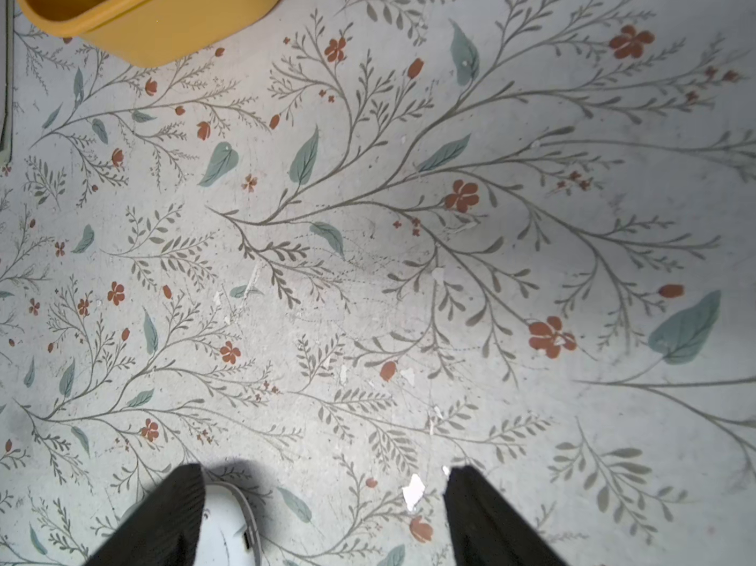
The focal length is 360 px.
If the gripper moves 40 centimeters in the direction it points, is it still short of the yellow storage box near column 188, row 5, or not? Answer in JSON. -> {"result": false}
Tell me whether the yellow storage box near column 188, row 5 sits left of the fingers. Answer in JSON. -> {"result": true}
